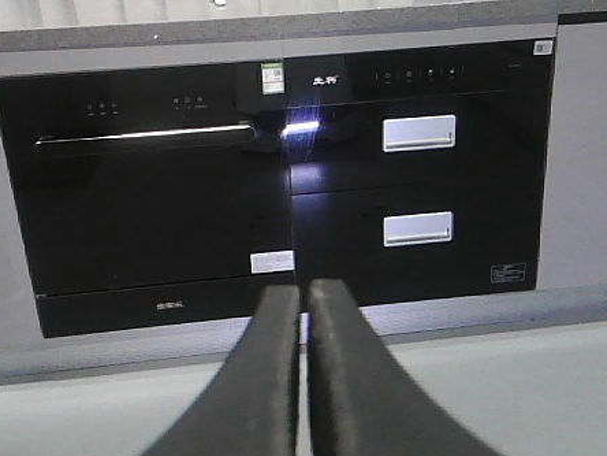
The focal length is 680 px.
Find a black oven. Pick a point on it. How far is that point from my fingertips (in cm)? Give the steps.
Where the fingertips would meet: at (301, 326), depth: about 12.0 cm
Black oven: at (144, 188), depth: about 144.5 cm
Forward = object depth - fingertip depth = 144.5 - 12.0 = 132.5 cm
Right of the fingertips: about -33.4 cm
Down from the fingertips: about 3.7 cm
Total distance = sqrt(forward^2 + right^2 + down^2) = sqrt(132.5^2 + (-33.4)^2 + 3.7^2) = 136.7 cm
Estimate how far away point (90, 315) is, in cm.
154.2
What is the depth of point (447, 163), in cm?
152.4
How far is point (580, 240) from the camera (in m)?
1.632
